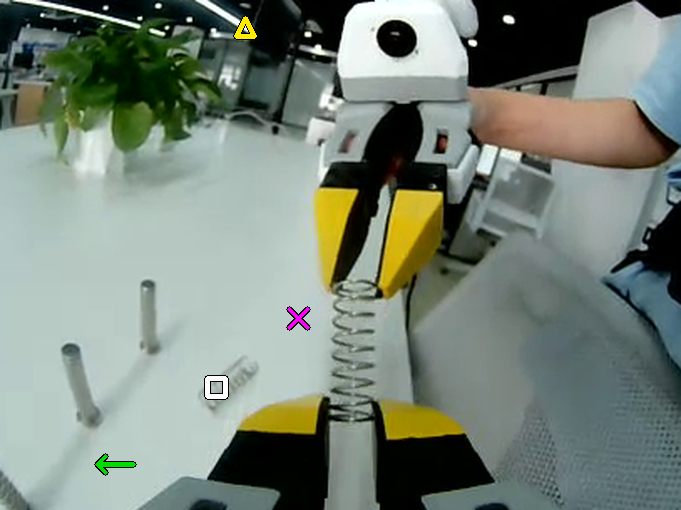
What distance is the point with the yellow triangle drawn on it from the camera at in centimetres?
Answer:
514.3 cm.
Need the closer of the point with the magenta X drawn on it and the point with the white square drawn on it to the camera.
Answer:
The point with the white square drawn on it.
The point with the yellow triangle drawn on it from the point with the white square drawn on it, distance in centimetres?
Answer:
659.0 cm.
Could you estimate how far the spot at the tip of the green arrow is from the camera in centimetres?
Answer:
13.6 cm.
